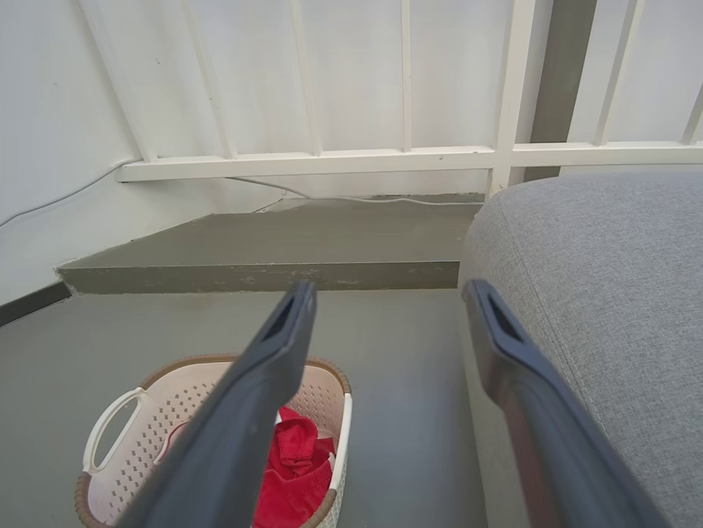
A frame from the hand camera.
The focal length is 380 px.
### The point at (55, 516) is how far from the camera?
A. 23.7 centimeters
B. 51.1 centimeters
B.

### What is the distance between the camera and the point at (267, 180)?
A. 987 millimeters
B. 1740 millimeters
A.

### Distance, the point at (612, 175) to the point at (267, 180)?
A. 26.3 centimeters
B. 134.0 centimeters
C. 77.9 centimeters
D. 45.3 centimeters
C.

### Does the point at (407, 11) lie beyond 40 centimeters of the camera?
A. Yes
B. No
A.

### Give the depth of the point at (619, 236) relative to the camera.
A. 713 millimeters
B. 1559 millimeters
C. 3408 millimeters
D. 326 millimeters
D.

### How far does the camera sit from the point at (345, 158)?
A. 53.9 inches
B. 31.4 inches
B.

